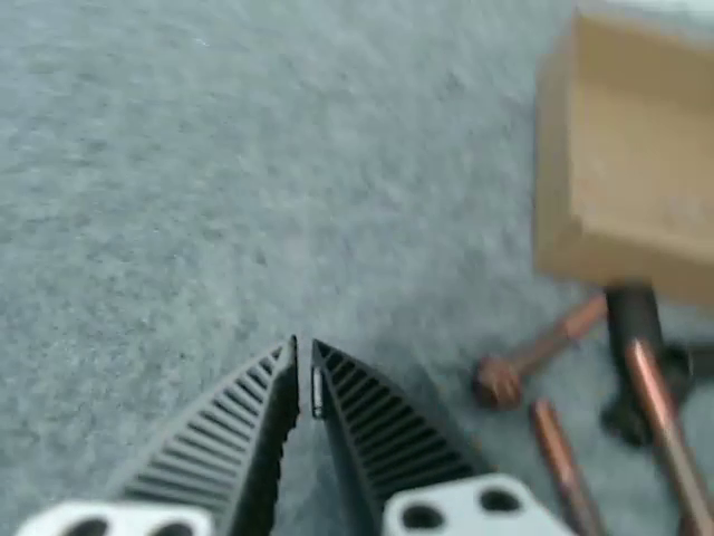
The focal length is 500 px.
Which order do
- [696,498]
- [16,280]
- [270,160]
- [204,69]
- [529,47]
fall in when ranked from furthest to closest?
[529,47] > [204,69] > [270,160] > [16,280] > [696,498]

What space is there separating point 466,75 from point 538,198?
8.6 centimetres

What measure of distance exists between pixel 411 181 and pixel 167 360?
0.126 meters

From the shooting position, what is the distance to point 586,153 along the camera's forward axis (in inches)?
9.61

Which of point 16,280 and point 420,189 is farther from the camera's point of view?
point 420,189

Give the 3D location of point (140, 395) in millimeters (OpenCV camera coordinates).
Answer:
(-71, 41, 166)

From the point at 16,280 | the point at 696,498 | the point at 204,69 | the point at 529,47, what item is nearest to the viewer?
the point at 696,498

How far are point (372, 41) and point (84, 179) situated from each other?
16.3cm

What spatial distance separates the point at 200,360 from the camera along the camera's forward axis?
0.174 metres

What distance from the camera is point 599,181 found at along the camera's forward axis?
237 mm

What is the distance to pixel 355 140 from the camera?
0.773 ft

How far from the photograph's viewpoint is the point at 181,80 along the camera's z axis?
241mm

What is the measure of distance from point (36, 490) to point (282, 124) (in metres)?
0.170

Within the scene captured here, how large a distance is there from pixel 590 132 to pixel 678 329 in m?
0.105

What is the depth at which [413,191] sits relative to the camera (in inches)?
8.83

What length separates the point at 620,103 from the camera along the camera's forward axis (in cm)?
26.6

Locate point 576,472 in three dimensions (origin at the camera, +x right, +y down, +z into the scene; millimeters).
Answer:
(70, 65, 162)

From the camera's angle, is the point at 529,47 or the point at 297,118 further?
the point at 529,47

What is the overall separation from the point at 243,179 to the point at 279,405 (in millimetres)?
133

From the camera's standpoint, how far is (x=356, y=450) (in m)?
0.090

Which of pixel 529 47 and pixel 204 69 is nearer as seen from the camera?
pixel 204 69

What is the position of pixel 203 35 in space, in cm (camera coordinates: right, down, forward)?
(-7.8, -12.0, 25.9)

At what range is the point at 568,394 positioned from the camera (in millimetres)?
184
